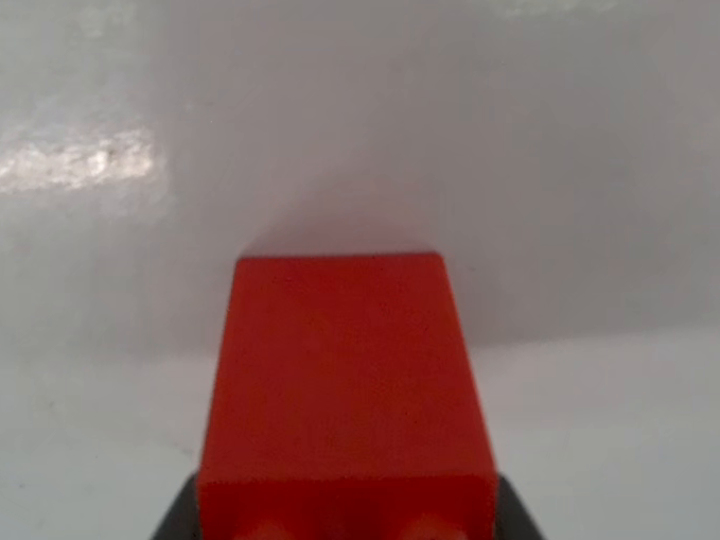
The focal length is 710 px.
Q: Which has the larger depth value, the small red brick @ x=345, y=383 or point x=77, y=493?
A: point x=77, y=493
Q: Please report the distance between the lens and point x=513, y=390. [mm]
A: 129 mm
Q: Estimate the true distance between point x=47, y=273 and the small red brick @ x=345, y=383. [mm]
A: 53 mm
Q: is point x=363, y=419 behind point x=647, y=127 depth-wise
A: nope
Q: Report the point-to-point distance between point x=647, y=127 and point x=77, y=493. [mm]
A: 112 mm
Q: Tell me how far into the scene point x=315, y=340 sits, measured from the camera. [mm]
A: 93 mm
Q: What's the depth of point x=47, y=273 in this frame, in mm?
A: 110 mm
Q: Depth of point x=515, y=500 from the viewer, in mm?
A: 94 mm
